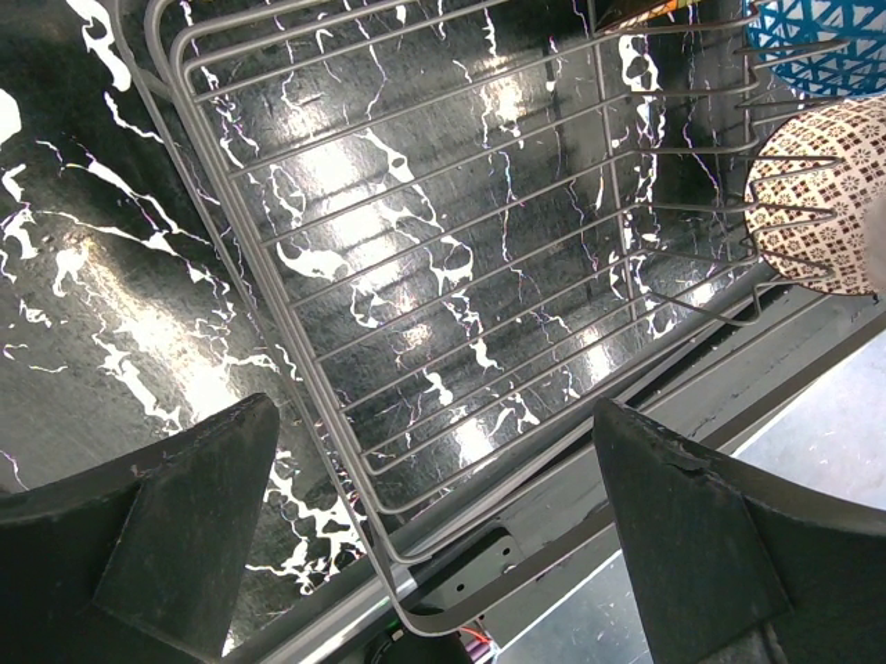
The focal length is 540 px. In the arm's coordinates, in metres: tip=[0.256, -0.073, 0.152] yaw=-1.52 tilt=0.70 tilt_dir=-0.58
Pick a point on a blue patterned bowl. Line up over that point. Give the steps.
Blue patterned bowl: pixel (853, 69)
Going straight down, the gripper lands at: (315, 294)
Error right in the picture ≈ 0.284 m
Error up in the picture ≈ 0.115 m
Picture right, in the arm's axes = (cos(yaw), sin(yaw)) = (cos(-1.52), sin(-1.52)) = (0.051, -0.999)
Picture up, in the arm's axes = (-sin(yaw), cos(yaw)) = (0.999, 0.051)
Move = error right * picture right + error up * picture up = 0.284 * (0.051, -0.999) + 0.115 * (0.999, 0.051) = (0.129, -0.278) m
New position = tip + move = (0.256, -0.073) + (0.129, -0.278) = (0.385, -0.351) m
Length of the move = sqrt(0.129^2 + (-0.278)^2) = 0.306 m
Lined up before moving (within 0.02 m)? 0.306 >= 0.02, so no
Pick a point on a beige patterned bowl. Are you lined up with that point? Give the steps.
Beige patterned bowl: pixel (847, 130)
Going straight down, the gripper lands at: (315, 294)
Error right in the picture ≈ 0.319 m
Error up in the picture ≈ 0.085 m
Picture right, in the arm's axes = (cos(yaw), sin(yaw)) = (cos(-1.52), sin(-1.52)) = (0.051, -0.999)
Picture up, in the arm's axes = (-sin(yaw), cos(yaw)) = (0.999, 0.051)
Move = error right * picture right + error up * picture up = 0.319 * (0.051, -0.999) + 0.085 * (0.999, 0.051) = (0.101, -0.314) m
New position = tip + move = (0.256, -0.073) + (0.101, -0.314) = (0.357, -0.387) m
Length of the move = sqrt(0.101^2 + (-0.314)^2) = 0.330 m
Lined up (within 0.02 m)? 0.330 >= 0.02, so no
